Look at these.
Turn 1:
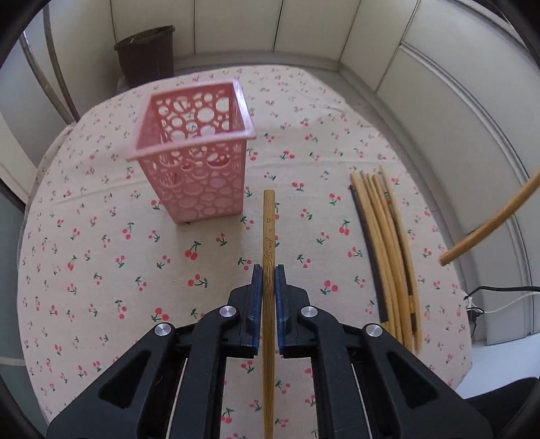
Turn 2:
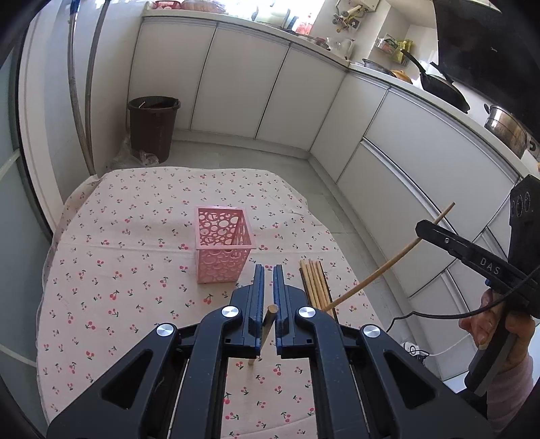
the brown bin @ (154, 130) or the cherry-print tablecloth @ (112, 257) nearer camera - The cherry-print tablecloth.
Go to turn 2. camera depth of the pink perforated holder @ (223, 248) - 255 mm.
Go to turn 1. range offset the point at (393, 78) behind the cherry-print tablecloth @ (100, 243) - 452 mm.
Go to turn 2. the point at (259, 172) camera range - 588 mm.
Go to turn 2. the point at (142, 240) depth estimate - 319 mm.
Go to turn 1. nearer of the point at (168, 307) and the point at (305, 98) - The point at (168, 307).
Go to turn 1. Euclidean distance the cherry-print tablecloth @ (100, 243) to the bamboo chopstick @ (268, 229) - 177 mm.
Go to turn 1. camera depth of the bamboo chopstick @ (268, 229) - 136 mm.
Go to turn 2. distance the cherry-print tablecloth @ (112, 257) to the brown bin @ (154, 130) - 698 mm.
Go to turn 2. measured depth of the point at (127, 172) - 425 mm.
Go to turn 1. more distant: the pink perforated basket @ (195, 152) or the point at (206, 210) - The point at (206, 210).
